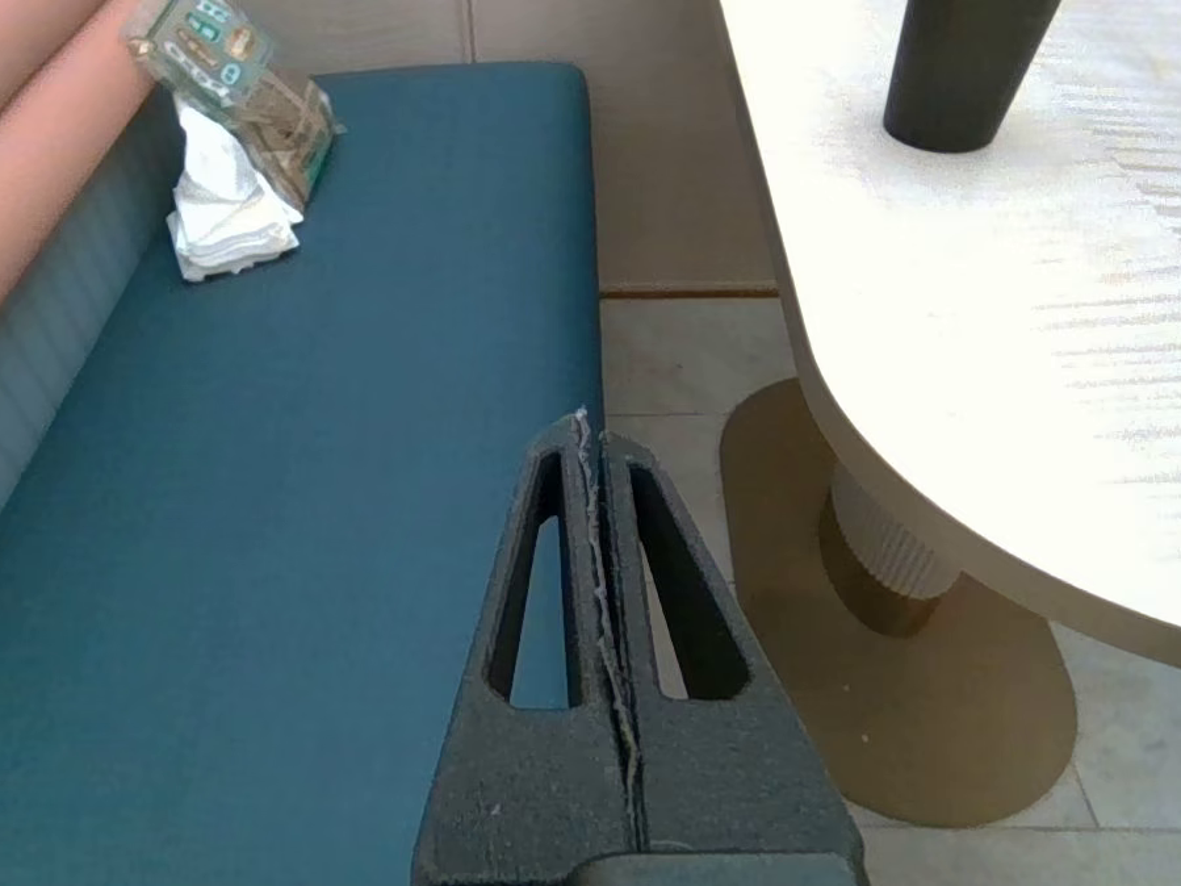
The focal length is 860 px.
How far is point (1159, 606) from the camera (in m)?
0.271
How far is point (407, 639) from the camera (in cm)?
58.0
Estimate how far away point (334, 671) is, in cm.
56.7
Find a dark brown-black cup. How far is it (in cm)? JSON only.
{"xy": [968, 44], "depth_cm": 42.3}
